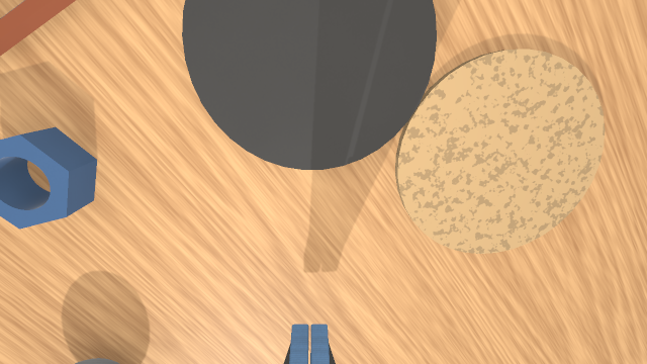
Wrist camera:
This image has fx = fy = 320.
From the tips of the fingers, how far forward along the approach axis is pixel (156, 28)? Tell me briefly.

The gripper's remaining advance to be level with pixel (156, 28) is 2.0 cm.

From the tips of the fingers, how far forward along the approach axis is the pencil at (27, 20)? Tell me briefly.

The gripper's remaining advance to be level with the pencil at (27, 20) is 1.2 cm.

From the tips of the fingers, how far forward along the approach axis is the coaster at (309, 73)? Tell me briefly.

The gripper's remaining advance to be level with the coaster at (309, 73) is 1.7 cm.

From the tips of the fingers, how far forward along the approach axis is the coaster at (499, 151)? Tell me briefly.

The gripper's remaining advance to be level with the coaster at (499, 151) is 1.8 cm.

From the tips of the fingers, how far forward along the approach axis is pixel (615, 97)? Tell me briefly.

The gripper's remaining advance to be level with pixel (615, 97) is 2.4 cm.

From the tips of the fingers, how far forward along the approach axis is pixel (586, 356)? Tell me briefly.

The gripper's remaining advance to be level with pixel (586, 356) is 2.1 cm.

